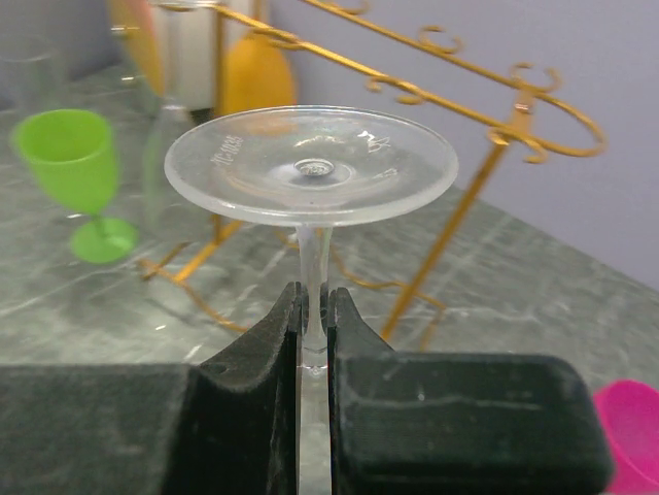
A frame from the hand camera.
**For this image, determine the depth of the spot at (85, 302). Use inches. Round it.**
Close to 18 inches.

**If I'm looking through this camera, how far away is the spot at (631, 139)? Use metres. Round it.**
About 0.55 metres.

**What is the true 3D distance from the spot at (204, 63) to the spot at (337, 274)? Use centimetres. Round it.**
That's roughly 36 centimetres.

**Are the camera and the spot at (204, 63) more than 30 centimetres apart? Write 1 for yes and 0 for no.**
1

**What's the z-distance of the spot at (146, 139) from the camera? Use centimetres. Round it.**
Approximately 65 centimetres.

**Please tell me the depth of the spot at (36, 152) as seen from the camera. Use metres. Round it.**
That's 0.41 metres.

